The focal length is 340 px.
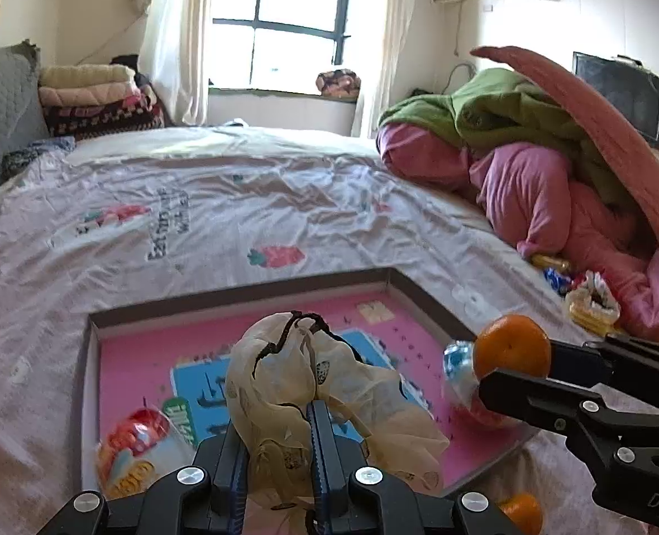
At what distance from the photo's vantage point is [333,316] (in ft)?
1.057

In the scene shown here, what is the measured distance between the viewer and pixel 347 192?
2.247 feet

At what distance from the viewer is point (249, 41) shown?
2789 millimetres

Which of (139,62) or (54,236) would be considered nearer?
(54,236)

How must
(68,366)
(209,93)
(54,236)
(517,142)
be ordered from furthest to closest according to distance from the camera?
1. (209,93)
2. (517,142)
3. (54,236)
4. (68,366)

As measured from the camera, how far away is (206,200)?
0.546 m

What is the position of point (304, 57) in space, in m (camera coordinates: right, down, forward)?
(-0.179, -2.173, 3.059)

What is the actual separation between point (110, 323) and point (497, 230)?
72.1 centimetres

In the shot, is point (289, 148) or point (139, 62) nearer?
point (289, 148)

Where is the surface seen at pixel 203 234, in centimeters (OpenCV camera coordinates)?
(-16.7, -4.7, 43.8)

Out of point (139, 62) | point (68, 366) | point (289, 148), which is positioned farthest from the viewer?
point (139, 62)

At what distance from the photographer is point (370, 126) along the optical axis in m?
2.829

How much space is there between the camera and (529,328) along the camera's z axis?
0.433 ft

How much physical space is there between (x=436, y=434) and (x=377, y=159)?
964 mm

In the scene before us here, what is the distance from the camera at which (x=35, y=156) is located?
2.605 feet

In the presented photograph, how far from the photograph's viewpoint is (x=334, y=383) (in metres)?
0.119

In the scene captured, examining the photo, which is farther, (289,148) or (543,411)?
(289,148)

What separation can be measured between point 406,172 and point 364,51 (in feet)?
8.343

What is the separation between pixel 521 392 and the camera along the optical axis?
0.115 meters

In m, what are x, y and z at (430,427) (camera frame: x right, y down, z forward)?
(0.039, 0.057, 0.113)

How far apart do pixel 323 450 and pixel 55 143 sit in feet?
4.927

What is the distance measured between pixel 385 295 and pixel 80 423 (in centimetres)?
30.2

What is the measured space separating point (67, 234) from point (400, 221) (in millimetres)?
523
